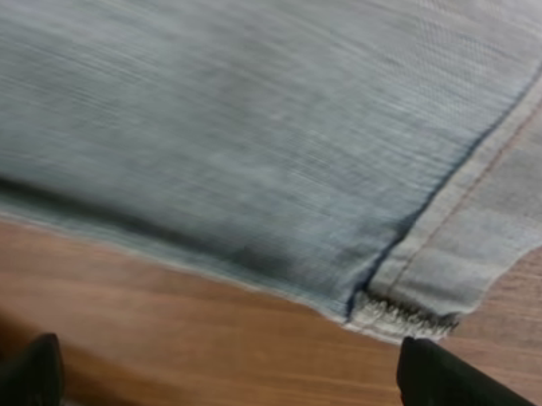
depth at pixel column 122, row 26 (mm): 102
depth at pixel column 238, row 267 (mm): 144
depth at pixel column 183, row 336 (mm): 167
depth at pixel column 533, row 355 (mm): 158
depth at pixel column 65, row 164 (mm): 125
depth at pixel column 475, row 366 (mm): 164
